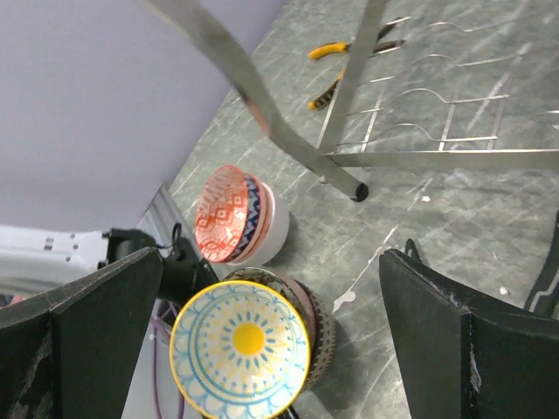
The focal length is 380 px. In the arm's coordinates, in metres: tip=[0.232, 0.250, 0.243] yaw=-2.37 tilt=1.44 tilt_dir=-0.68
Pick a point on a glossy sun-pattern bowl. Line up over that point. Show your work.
Glossy sun-pattern bowl: at (240, 351)
Spot straight below the gripper: (484, 340)
Offset right in the image ≈ -0.193 m
Offset up in the image ≈ 0.004 m
Image right, in the arm's axes = (cos(yaw), sin(yaw)) = (cos(-2.37), sin(-2.37)) = (-0.717, -0.697)
Image up, in the arm's axes = (-sin(yaw), cos(yaw)) = (0.697, -0.717)
Move = offset right × image right + offset up × image up = -0.193 × (-0.717, -0.697) + 0.004 × (0.697, -0.717) = (0.141, 0.132) m
Goal = tip + move = (0.232, 0.250) + (0.141, 0.132) = (0.373, 0.382) m
Distance to move = √(0.141² + 0.132²) = 0.193 m
Lined up before the move (within 0.02 m)? 0.193 ≥ 0.02, so no
